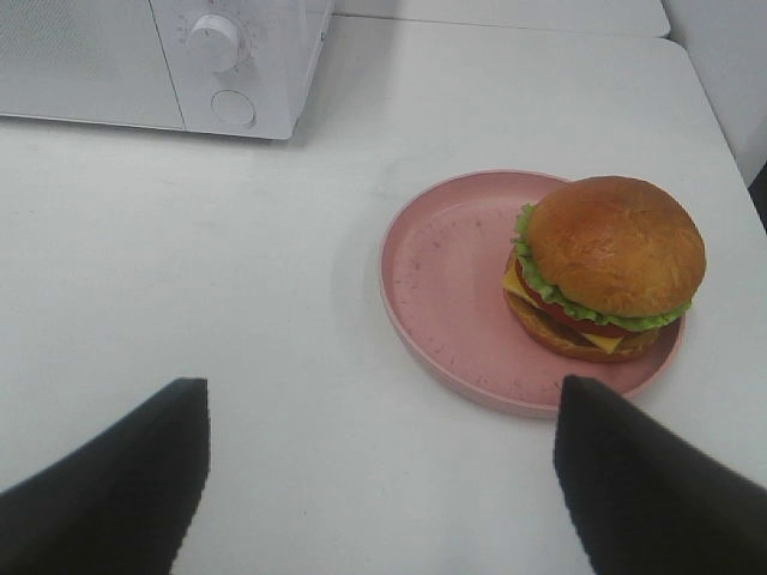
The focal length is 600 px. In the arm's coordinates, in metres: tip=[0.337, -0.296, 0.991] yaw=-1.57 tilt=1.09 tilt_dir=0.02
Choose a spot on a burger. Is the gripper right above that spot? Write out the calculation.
Burger: pixel (613, 258)
Spot straight below the gripper: below the image
Gap right in the image ≈ 0.125 m
Gap up in the image ≈ 0.165 m
Image right, in the arm's axes = (cos(yaw), sin(yaw)) = (cos(-1.57), sin(-1.57)) = (0.001, -1.000)
Image up, in the arm's axes = (-sin(yaw), cos(yaw)) = (1.000, 0.001)
Move = gap right × image right + gap up × image up = 0.125 × (0.001, -1.000) + 0.165 × (1.000, 0.001) = (0.165, -0.125) m
Goal = tip + move = (0.337, -0.296) + (0.165, -0.125) = (0.502, -0.421) m
Length of the move = √(0.165² + (-0.125)²) = 0.207 m
Lined up (within 0.02 m)? 0.207 ≥ 0.02, so no
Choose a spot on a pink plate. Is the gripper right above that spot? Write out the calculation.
Pink plate: pixel (442, 274)
Spot straight below the gripper: below the image
Gap right in the image ≈ 0.040 m
Gap up in the image ≈ 0.221 m
Image right, in the arm's axes = (cos(yaw), sin(yaw)) = (cos(-1.57), sin(-1.57)) = (0.001, -1.000)
Image up, in the arm's axes = (-sin(yaw), cos(yaw)) = (1.000, 0.001)
Move = gap right × image right + gap up × image up = 0.040 × (0.001, -1.000) + 0.221 × (1.000, 0.001) = (0.221, -0.040) m
Goal = tip + move = (0.337, -0.296) + (0.221, -0.040) = (0.558, -0.336) m
Length of the move = √(0.221² + (-0.040)²) = 0.225 m
Lined up (within 0.02 m)? 0.225 ≥ 0.02, so no
